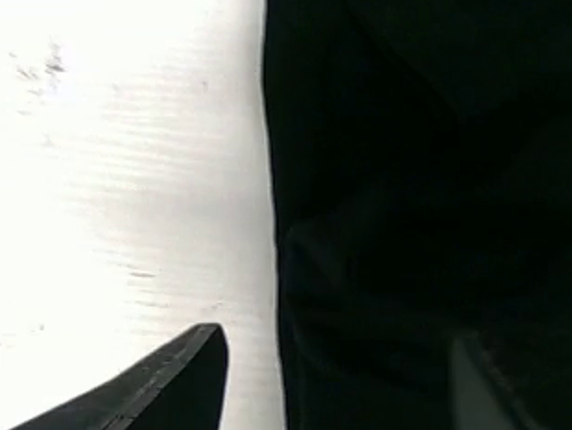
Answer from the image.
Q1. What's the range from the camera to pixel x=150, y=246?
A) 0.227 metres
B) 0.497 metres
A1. A)

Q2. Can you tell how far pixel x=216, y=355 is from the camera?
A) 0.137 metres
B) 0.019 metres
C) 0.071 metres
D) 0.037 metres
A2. A)

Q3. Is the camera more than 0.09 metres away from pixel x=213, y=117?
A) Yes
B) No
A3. A)

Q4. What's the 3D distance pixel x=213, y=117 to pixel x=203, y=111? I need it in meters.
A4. 0.003 metres.

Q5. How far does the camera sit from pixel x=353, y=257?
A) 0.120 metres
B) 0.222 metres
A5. B)

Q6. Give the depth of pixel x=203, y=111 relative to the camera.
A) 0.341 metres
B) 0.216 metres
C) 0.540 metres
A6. B)

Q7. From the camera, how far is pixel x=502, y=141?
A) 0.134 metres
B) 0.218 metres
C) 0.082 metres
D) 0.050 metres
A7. B)

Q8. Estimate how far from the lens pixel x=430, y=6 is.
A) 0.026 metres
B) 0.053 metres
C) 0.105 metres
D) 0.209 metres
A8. D)

